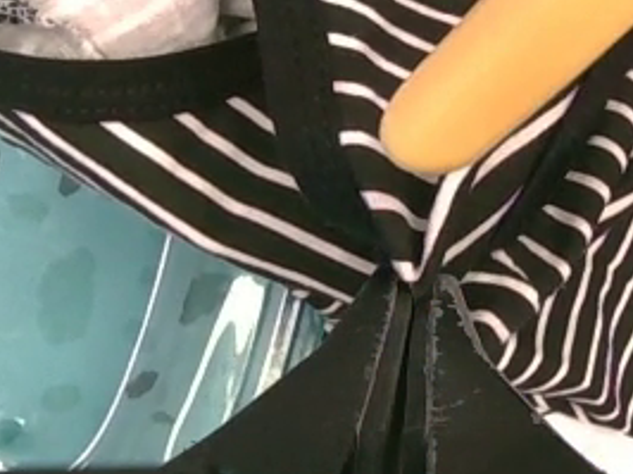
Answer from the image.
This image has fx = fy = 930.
- In this picture, how far from the camera is pixel x=189, y=427 in mm? Answer in JSON.
- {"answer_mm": 296}
- In this picture, how far from the camera is pixel x=584, y=432 in mm? Answer in JSON.
- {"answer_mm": 317}
- In this picture, how far from the camera is pixel x=458, y=91 in mm? Answer in JSON.
- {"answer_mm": 84}
- In this picture, how far from the camera is pixel x=503, y=39 in mm? Answer in JSON.
- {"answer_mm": 80}
- In this picture, how far from the camera is pixel x=548, y=468 in mm? Answer in JSON.
- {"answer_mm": 75}
